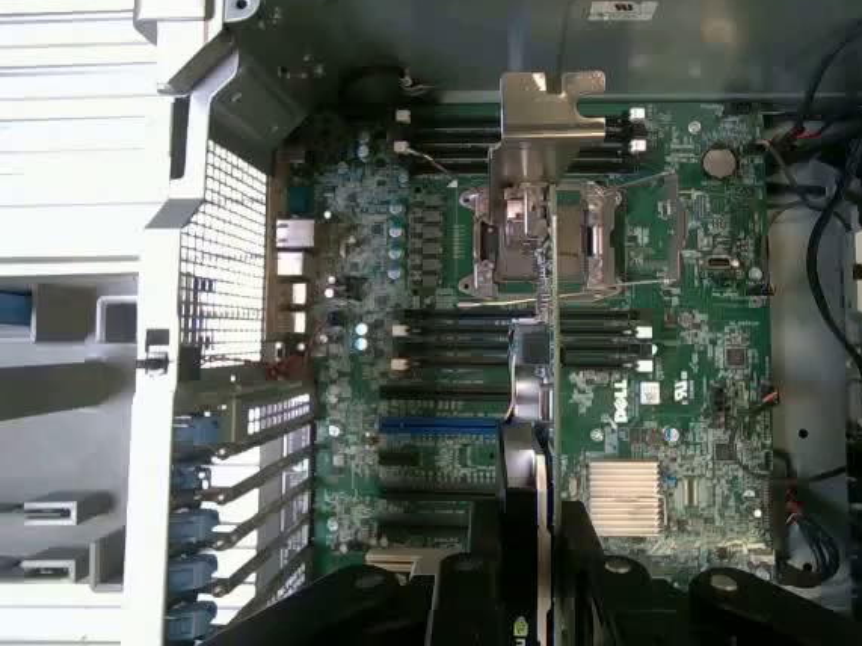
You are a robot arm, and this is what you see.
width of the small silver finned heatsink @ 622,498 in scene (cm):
4.2
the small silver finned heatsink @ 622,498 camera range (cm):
35.6
